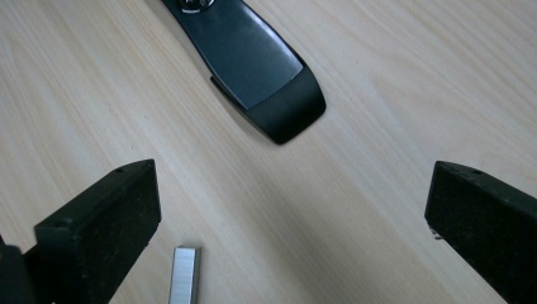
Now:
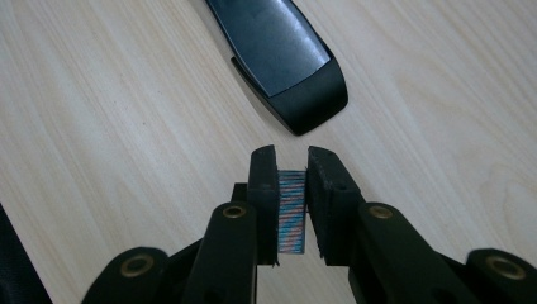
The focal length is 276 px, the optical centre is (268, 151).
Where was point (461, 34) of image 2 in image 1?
[433, 31]
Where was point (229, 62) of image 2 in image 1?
[209, 81]
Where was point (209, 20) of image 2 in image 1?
[188, 45]
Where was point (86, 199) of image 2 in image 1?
hidden
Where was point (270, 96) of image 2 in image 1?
[248, 109]
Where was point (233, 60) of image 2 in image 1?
[212, 79]
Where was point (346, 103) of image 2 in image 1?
[325, 108]
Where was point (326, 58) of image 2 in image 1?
[299, 67]
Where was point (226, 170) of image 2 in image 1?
[212, 185]
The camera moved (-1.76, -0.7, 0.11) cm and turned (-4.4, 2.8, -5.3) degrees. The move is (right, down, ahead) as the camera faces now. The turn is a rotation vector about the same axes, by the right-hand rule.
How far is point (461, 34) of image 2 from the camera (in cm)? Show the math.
Same point in image 1: (433, 31)
Lens distortion: small
With the camera's turn undone = (433, 31) rotated by (4.4, -2.8, 5.3) degrees = (432, 24)
Shift in x = 432 − 461 = -29 px
Pixels from centre = 432 − 268 = 164 px
Depth = (focal length × move right − pixels from centre × move ahead) / shift = (276 × (-1.76) − 164 × 0.11) / (-29) = (-485.76 − 18.04) / (-29) = -503.8 / (-29) = 17.4 cm
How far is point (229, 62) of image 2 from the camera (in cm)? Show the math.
Same point in image 1: (209, 81)
Lens distortion: small
With the camera's turn undone = (209, 81) rotated by (4.4, -2.8, 5.3) degrees = (201, 51)
Shift in x = 201 − 229 = -28 px
Pixels from centre = 201 − 268 = -67 px
Depth = (focal length × move right − pixels from centre × move ahead) / shift = (276 × (-1.76) − (-67) × 0.11) / (-28) = (-485.76 − (-7.37)) / (-28) = -478.39 / (-28) = 17.1 cm
